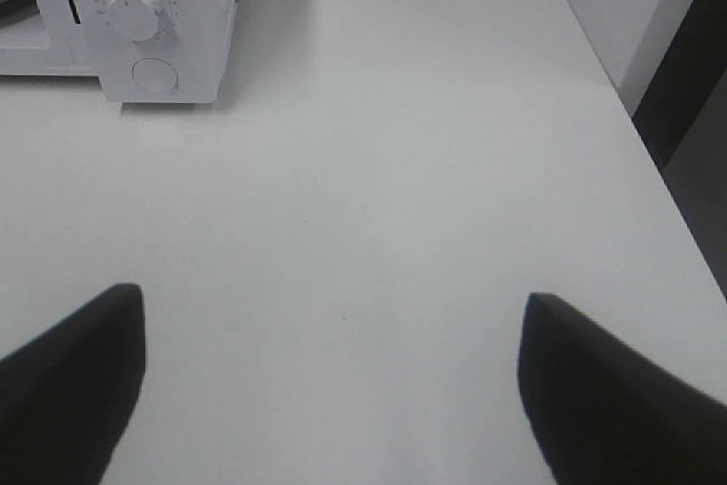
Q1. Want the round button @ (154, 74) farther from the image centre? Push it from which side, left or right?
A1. right

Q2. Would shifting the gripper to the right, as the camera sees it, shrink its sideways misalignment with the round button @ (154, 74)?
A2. no

